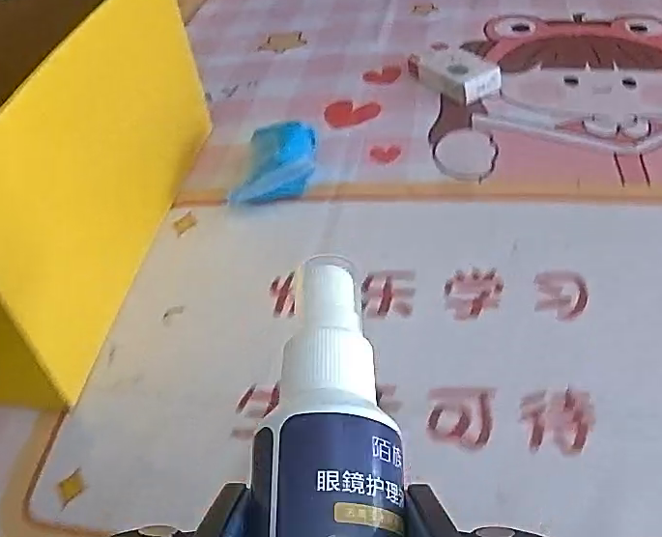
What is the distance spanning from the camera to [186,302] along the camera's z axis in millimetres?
323

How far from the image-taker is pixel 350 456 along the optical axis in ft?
0.401

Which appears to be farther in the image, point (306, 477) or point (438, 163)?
point (438, 163)

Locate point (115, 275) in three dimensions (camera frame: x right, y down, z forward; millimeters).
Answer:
(-99, 2, 323)

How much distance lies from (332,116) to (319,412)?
0.315m

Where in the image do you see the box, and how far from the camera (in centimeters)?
(60, 230), 27.7 centimeters

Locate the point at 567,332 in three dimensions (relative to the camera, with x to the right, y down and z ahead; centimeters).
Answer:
(9.4, 2.5, 27.6)

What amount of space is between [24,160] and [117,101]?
0.078 meters

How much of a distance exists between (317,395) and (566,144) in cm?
28.3

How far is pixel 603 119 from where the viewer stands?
38.3 cm

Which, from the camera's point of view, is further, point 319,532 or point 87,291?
point 87,291

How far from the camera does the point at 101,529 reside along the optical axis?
0.242 m

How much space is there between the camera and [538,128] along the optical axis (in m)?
0.383

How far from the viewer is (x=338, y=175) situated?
37.6cm

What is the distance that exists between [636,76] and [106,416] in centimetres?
36.2

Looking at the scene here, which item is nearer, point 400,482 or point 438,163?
point 400,482

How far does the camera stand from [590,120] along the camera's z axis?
15.08 inches

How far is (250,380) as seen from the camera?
28.4 cm
